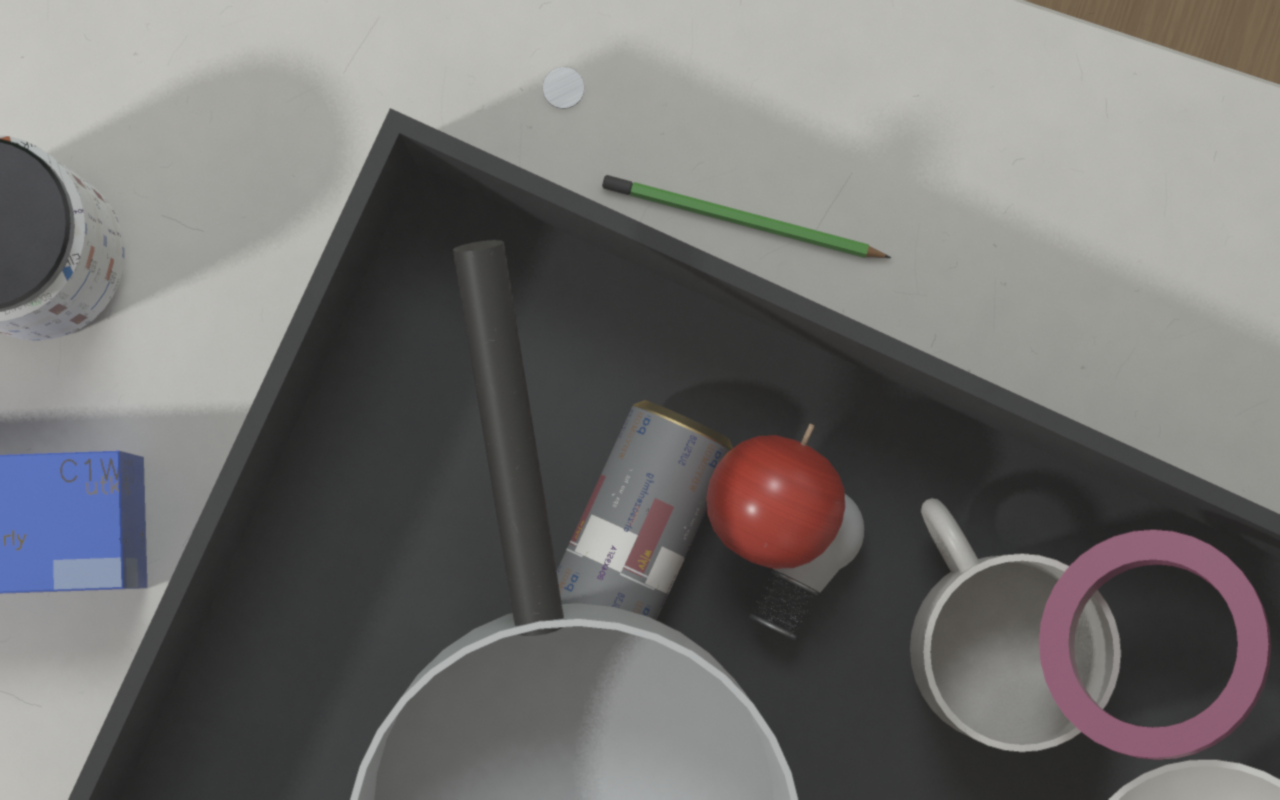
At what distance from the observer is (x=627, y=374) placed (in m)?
1.640

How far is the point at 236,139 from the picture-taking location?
5.411 ft

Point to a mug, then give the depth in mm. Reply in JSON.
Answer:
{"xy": [999, 644], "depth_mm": 1628}

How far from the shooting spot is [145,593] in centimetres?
163.7

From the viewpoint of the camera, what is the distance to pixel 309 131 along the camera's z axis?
5.412ft

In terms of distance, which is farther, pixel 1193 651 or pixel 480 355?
pixel 1193 651

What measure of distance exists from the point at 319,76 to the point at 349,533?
0.225 metres

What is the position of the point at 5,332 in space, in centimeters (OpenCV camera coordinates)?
(-30.1, -3.2, 159.3)

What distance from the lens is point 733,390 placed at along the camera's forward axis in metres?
1.639

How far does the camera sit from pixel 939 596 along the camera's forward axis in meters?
1.563

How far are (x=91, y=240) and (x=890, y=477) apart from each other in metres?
0.401

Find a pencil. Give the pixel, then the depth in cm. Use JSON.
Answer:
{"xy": [741, 217], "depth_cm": 164.0}

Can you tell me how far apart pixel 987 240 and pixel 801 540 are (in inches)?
7.87

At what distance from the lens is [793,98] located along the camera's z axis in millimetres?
1650

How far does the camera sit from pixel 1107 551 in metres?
1.528

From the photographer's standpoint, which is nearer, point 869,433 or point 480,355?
point 480,355

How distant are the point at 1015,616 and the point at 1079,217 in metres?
0.198

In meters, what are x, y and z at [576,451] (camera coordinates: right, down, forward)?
(-0.031, 0.025, 1.638)
